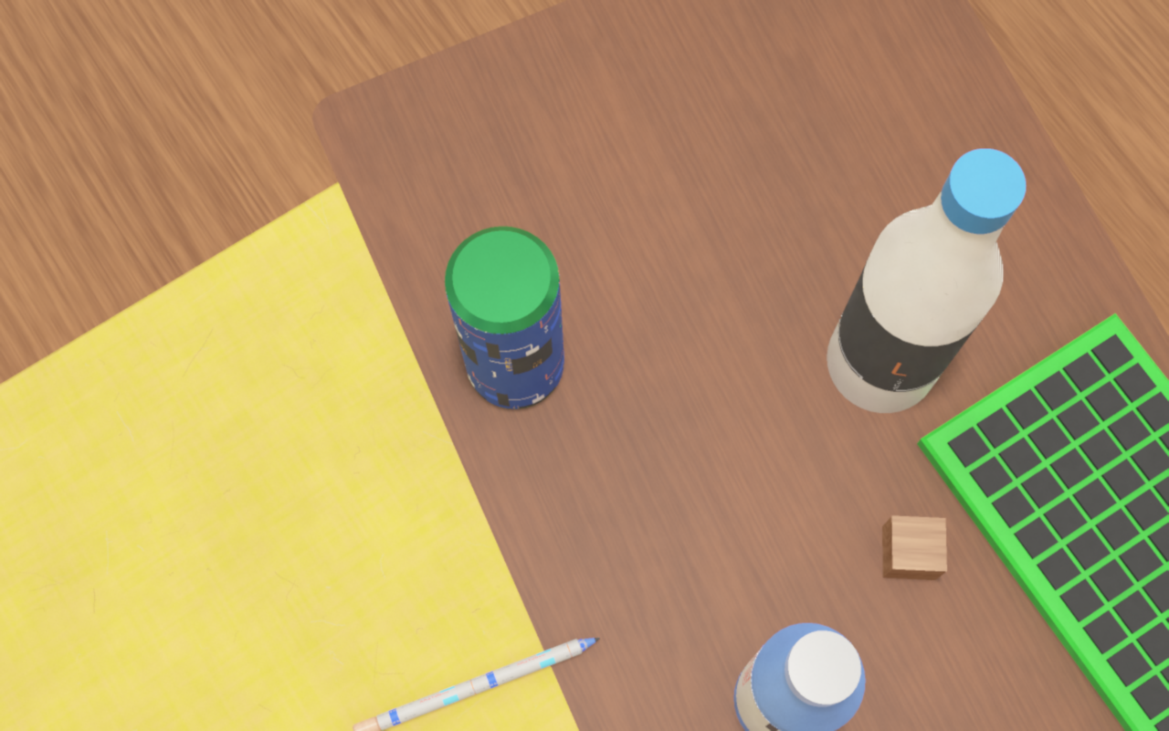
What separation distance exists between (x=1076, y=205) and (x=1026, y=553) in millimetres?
206

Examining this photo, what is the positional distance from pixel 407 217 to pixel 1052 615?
404 millimetres

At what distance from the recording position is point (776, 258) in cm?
84.2

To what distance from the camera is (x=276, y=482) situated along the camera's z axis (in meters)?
0.806

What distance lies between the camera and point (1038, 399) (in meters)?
0.799

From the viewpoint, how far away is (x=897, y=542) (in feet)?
2.514

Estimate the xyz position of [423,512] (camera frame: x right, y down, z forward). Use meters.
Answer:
(-0.085, 0.077, 0.800)

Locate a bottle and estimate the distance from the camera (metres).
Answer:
(801, 682), 0.627 metres

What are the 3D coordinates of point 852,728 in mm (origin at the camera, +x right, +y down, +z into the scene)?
(135, 183, 765)

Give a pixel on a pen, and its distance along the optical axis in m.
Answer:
(475,685), 0.765 m

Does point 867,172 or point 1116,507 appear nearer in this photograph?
point 1116,507

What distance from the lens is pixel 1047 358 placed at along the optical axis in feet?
2.659

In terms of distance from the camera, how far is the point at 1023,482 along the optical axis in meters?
0.786

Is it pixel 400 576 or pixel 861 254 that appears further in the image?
pixel 861 254

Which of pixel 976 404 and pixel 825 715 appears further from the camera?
pixel 976 404

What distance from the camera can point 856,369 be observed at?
775mm

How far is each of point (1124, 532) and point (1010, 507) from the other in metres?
0.059

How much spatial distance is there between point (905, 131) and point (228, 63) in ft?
2.955

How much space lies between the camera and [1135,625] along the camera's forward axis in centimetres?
76.3
